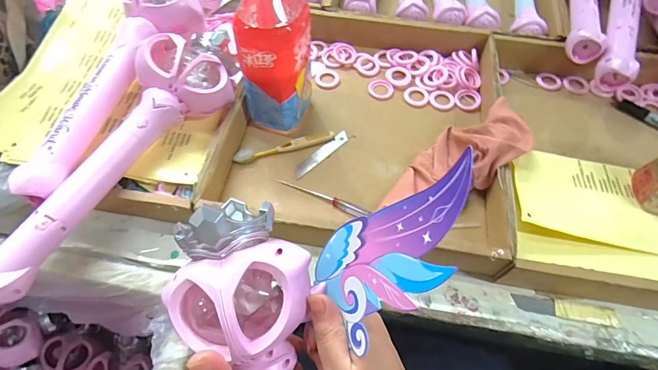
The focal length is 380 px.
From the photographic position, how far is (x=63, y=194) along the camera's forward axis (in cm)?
37.4

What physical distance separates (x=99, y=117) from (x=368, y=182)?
334 mm

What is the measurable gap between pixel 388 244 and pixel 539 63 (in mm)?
527

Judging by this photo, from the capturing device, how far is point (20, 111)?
0.449 metres

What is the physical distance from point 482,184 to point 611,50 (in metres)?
0.283

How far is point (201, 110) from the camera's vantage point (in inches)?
18.27

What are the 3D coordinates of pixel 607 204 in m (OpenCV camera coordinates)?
(0.356, 0.024, 0.480)

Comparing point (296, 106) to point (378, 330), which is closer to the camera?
point (378, 330)

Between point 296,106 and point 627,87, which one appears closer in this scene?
point 296,106

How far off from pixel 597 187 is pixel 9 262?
653 mm

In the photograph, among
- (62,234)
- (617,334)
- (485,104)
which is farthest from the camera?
(485,104)

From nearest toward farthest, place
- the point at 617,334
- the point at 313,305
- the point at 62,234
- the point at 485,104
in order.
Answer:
1. the point at 313,305
2. the point at 62,234
3. the point at 617,334
4. the point at 485,104

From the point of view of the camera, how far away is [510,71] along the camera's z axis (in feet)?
1.990

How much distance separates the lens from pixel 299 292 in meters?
0.251

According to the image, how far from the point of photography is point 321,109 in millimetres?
556

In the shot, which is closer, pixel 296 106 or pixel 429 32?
pixel 296 106

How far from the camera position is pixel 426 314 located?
16.22 inches

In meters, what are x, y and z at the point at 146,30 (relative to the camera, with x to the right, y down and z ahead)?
(-0.232, -0.196, 0.477)

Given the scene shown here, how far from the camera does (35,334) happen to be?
0.623 m

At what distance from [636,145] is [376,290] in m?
0.522

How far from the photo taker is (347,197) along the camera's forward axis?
1.567ft

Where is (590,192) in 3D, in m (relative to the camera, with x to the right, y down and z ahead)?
(0.336, 0.010, 0.484)

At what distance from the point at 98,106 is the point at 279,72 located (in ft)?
0.709
